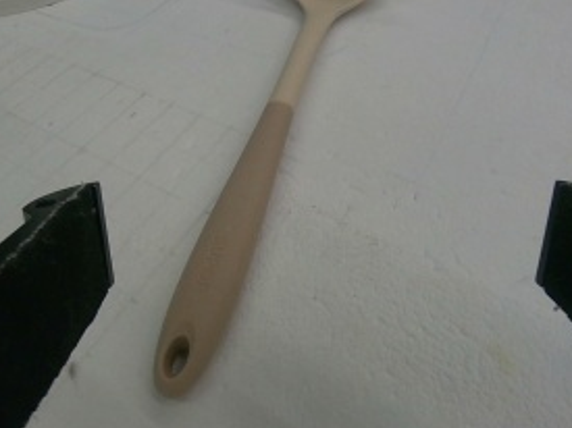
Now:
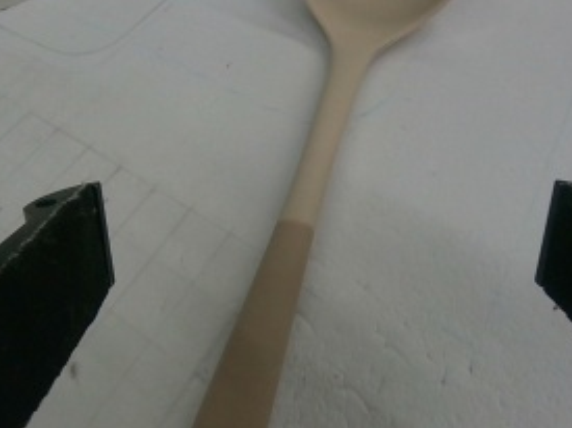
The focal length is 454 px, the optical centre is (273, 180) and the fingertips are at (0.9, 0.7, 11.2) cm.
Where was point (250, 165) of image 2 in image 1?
[244, 87]
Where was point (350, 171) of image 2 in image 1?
[319, 88]
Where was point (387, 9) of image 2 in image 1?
out of view
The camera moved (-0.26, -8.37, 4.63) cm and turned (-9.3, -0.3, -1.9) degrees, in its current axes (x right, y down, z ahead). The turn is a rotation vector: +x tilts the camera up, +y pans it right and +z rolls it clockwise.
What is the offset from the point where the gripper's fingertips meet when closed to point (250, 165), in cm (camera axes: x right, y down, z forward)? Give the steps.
Same point in image 1: (244, 87)
Lens distortion: small
With the camera's turn undone = (244, 87) rotated by (9.3, 0.3, 1.9) degrees = (250, 6)
Shift in y = 6 - 165 = -159 px
Pixels from centre = 6 - 180 = -174 px
Depth = (focal length × move down - pixels from centre × move ahead) / shift = (454 × (-8.37) - (-174) × 4.63) / (-159) = (-3799.98 - (-805.62)) / (-159) = -2994.36 / (-159) = 18.8 cm
Right of the camera = (x - centre x) × depth / focal length = (250 - 273) × 18.8 / 454 = -1.0 cm
Down from the camera = (y - centre y) × depth / focal length = (165 - 180) × 18.8 / 454 = -0.6 cm
Offset = (right, down, depth) - fingertips = (-1.0, -0.6, 18.8) - (0.9, 0.7, 11.2) = (-1.9, -1.3, 7.6) cm
Between the fingers? no
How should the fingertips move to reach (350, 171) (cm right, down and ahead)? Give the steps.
Same point in image 1: (319, 88)
Lens distortion: small
With the camera's turn undone = (319, 88) rotated by (9.3, 0.3, 1.9) degrees = (328, 10)
Shift in y = 10 - 171 = -161 px
Pixels from centre = 10 - 180 = -170 px
Depth = (focal length × move down - pixels from centre × move ahead) / shift = (454 × (-8.37) - (-170) × 4.63) / (-161) = (-3799.98 - (-787.1)) / (-161) = -3012.88 / (-161) = 18.7 cm
Right of the camera = (x - centre x) × depth / focal length = (350 - 273) × 18.7 / 454 = 3.2 cm
Down from the camera = (y - centre y) × depth / focal length = (171 - 180) × 18.7 / 454 = -0.4 cm
Offset = (right, down, depth) - fingertips = (3.2, -0.4, 18.7) - (0.9, 0.7, 11.2) = (2.3, -1.1, 7.5) cm
Between the fingers? no
